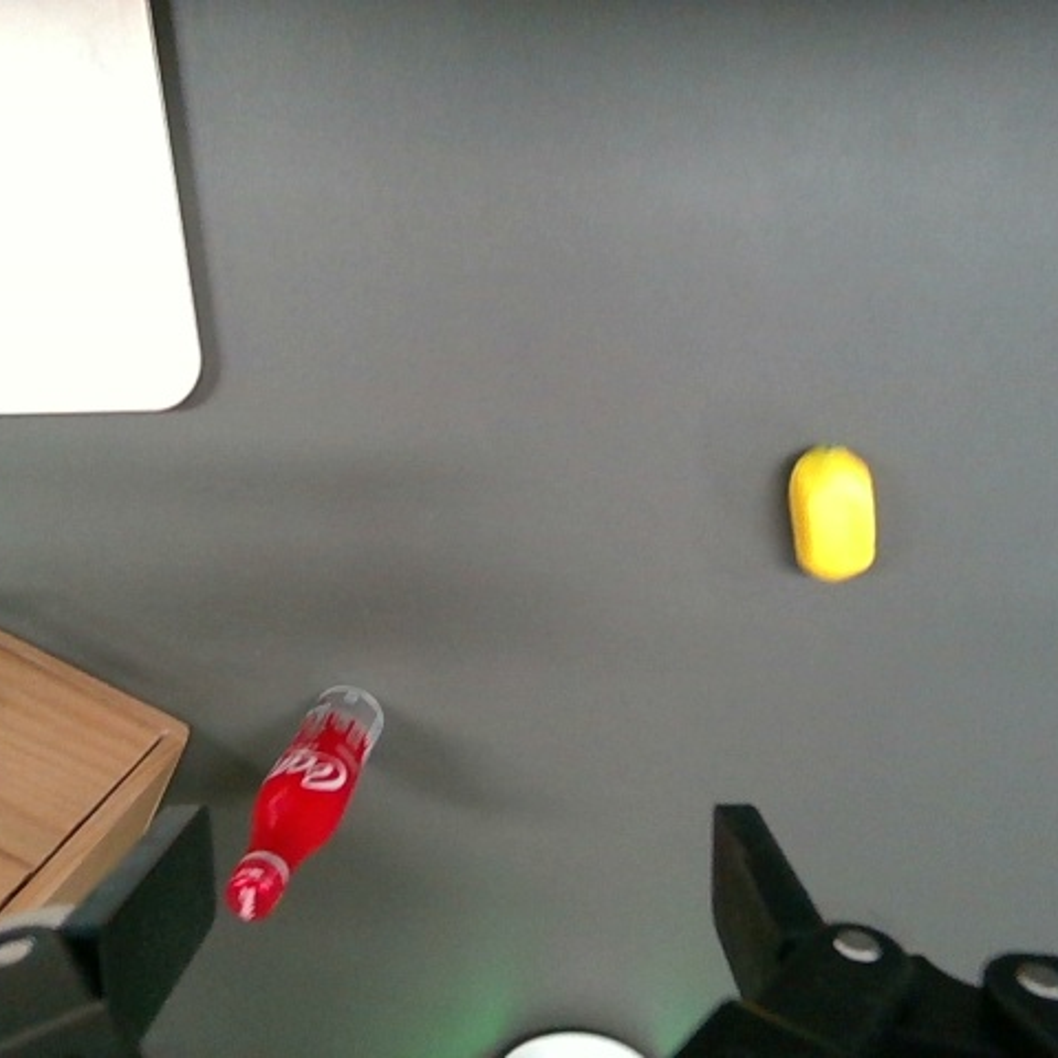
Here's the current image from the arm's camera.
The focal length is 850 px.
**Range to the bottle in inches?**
19.6 in

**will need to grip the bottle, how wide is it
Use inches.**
2.0 in

